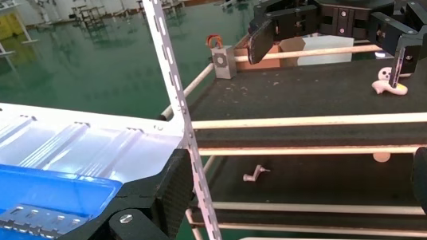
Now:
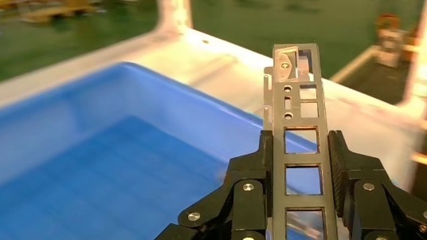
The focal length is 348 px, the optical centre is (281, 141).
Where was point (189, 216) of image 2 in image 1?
on the gripper
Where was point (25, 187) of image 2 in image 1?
out of view
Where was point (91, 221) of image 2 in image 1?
out of view
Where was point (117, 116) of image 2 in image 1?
out of view
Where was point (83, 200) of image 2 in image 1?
out of view
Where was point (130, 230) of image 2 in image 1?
out of view
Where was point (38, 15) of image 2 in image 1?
out of view
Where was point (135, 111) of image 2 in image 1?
out of view
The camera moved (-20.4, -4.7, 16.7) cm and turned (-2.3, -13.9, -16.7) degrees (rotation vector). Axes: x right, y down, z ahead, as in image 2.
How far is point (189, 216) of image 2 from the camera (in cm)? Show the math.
In image 1: it moves with the camera, so can't triangulate
Depth ≈ 10.7 cm
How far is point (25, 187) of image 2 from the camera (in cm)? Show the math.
In image 1: out of view, so can't triangulate
Depth ≈ 32.5 cm
